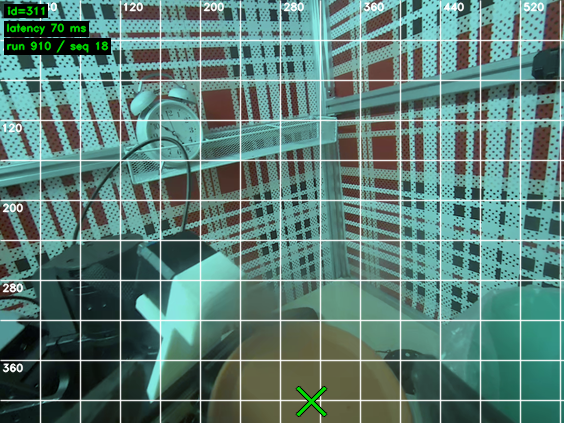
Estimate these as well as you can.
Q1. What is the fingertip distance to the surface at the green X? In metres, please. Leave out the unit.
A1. 0.034

